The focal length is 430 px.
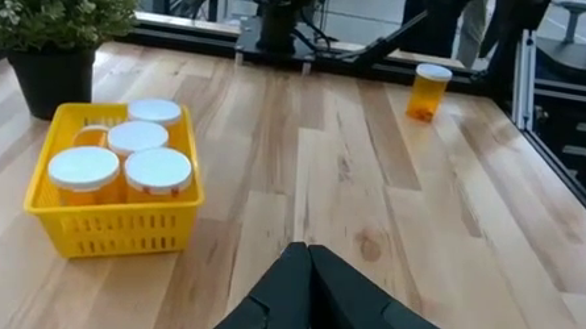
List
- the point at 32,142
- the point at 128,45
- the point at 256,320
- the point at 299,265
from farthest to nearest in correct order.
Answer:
the point at 128,45 → the point at 32,142 → the point at 299,265 → the point at 256,320

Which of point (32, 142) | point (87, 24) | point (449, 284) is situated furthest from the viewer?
point (32, 142)

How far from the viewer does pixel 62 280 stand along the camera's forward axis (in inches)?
11.05

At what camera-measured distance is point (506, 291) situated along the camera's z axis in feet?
1.121

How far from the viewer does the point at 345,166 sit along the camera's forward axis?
1.532 feet

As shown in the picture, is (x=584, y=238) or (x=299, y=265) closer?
(x=299, y=265)

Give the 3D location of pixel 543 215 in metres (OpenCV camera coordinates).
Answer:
(0.256, 0.053, 0.444)

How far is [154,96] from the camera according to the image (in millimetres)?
542

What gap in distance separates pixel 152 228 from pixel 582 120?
2.394 feet

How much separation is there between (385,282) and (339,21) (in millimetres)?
3486

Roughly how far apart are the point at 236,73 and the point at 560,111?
20.71 inches

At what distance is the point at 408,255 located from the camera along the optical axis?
0.360 metres

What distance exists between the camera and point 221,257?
32.5 cm

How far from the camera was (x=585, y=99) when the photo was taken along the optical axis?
717mm

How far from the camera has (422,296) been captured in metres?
0.323

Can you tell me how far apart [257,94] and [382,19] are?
349.3 cm

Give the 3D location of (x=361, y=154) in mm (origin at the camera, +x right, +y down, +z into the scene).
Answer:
(78, -11, 495)

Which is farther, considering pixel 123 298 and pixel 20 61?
pixel 20 61

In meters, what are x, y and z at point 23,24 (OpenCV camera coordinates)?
(-0.226, -0.117, 0.353)

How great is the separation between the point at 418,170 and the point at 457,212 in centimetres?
7.3

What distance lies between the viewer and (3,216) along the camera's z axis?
1.057 feet

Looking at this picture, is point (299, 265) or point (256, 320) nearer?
point (256, 320)

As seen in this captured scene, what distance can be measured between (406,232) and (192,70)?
0.403 metres
